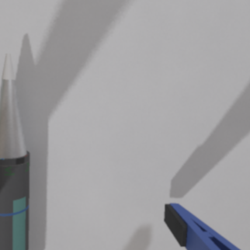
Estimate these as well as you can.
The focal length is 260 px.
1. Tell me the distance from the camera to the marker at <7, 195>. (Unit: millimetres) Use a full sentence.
The marker at <7, 195> has a depth from the camera of 99 millimeters.
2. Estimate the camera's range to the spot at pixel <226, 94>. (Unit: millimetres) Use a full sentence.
The camera sees the spot at pixel <226, 94> at a depth of 134 millimeters.
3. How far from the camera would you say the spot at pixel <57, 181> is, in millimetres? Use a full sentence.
The spot at pixel <57, 181> lies at roughly 122 millimeters from the camera.
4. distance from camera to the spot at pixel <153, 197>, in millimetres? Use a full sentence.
Relative to the camera, the spot at pixel <153, 197> sits at a depth of 134 millimeters.
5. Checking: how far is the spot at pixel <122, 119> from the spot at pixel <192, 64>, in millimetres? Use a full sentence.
The actual distance between the spot at pixel <122, 119> and the spot at pixel <192, 64> is close to 41 millimeters.
